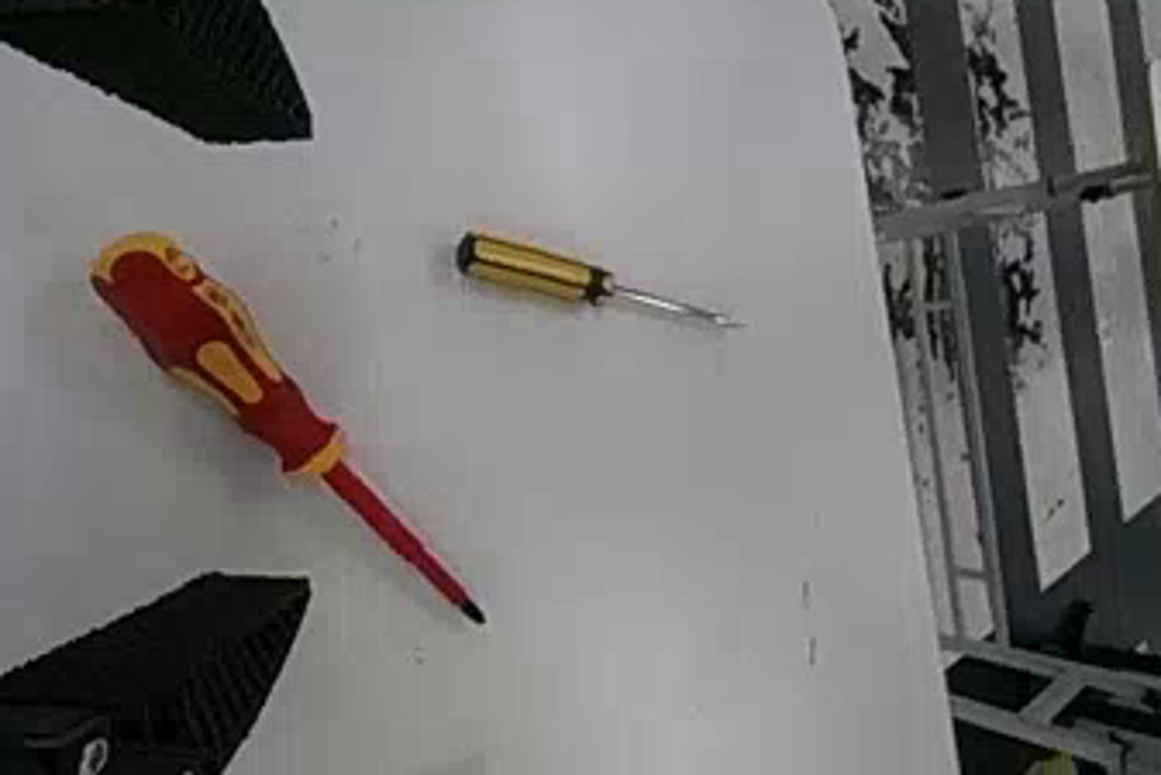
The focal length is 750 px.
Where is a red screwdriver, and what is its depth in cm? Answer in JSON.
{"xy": [246, 373], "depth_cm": 24.9}
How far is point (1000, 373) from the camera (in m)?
2.200
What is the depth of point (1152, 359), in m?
2.998
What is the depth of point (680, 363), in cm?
40.7
